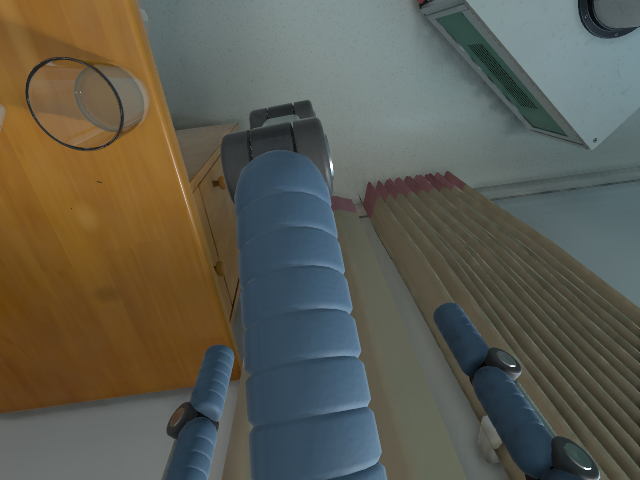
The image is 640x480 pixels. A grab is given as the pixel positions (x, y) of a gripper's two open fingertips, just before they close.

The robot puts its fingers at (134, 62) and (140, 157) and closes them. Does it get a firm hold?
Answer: No

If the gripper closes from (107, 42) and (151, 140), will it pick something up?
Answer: No

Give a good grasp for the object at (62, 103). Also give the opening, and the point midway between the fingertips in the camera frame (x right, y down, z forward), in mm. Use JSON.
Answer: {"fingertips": [[97, 52], [134, 138]], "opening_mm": 90, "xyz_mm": [-226, -158, 392]}

